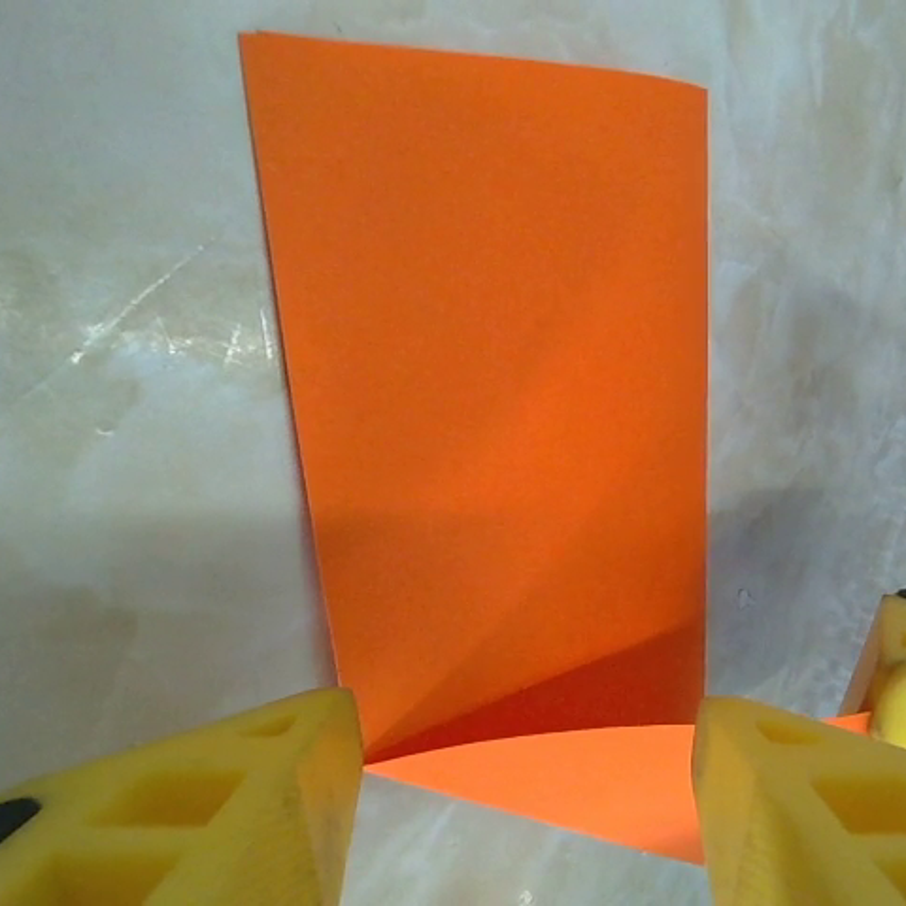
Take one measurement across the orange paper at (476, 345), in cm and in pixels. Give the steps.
Real size ≈ 12.7 cm
Opposite edges: (473, 54), (482, 798)
Size in pixels = √((482 - 473)² + (798 - 54)²) = 744 px
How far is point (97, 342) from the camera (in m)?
0.07
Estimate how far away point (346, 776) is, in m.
0.09
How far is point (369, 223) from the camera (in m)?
0.10
